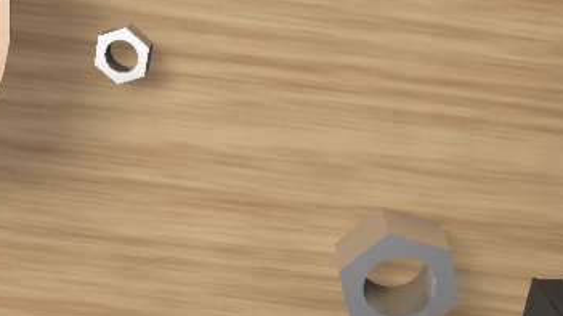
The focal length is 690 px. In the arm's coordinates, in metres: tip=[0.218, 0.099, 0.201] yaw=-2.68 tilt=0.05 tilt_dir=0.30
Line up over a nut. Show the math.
Nut: pixel (113, 64)
Spot straight below the gripper: (264, 109)
Offset right in the picture ≈ -0.049 m
Offset up in the picture ≈ 0.013 m
Picture right, in the arm's axes = (cos(yaw), sin(yaw)) = (cos(-2.68), sin(-2.68)) = (-0.895, -0.445)
Picture up, in the arm's axes = (-sin(yaw), cos(yaw)) = (0.445, -0.895)
Move = offset right × picture right + offset up × picture up = -0.049 × (-0.895, -0.445) + 0.013 × (0.445, -0.895) = (0.050, 0.010) m
Target = tip + move = (0.218, 0.099) + (0.050, 0.010) = (0.268, 0.109) m
Length of the move = √(0.050² + 0.010²) = 0.051 m
Lined up to begin with (within 0.02 m)? 0.051 ≥ 0.02, so no
